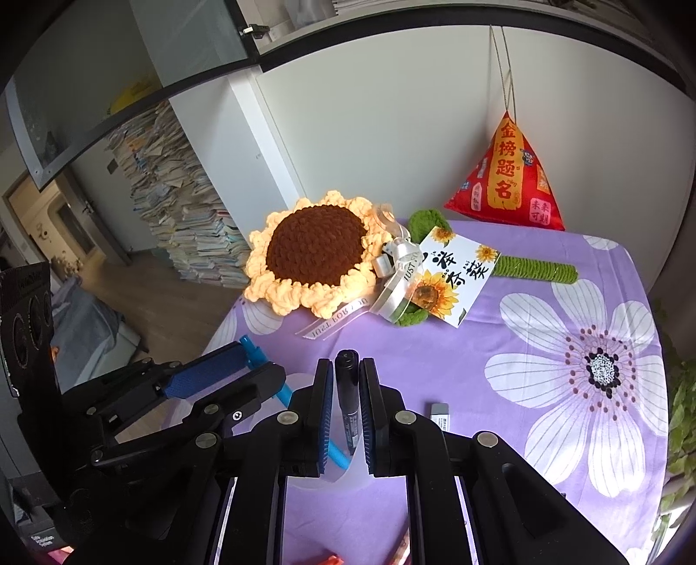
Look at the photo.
depth reading for the spot at pixel (435,262) ... 28.2 centimeters
camera depth of the spot at pixel (430,200) ... 56.5 centimeters
the spot at pixel (381,358) distance from lens ... 26.0 centimeters
the spot at pixel (169,310) behind the spot at pixel (252,268) (depth) ... 105.7 centimeters
foreground pick, the spot at pixel (152,266) vs the spot at pixel (400,449) ... the spot at pixel (400,449)
distance between the spot at pixel (435,262) and the spot at pixel (252,268) ... 22.8 centimeters
